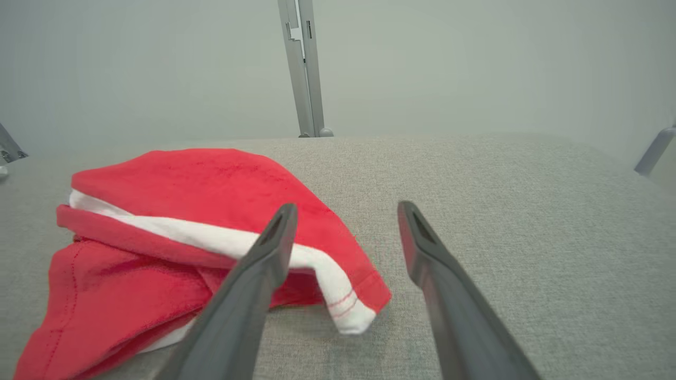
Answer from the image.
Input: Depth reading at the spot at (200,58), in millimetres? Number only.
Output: 624
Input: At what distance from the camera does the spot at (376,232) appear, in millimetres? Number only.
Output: 231
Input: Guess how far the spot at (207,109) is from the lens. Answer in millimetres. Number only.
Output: 700
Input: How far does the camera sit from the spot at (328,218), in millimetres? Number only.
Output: 196
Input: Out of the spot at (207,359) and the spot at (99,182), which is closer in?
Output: spot at (207,359)
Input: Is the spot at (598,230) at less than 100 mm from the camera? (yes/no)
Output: No
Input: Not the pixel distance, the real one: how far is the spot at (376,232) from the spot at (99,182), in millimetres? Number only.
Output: 223
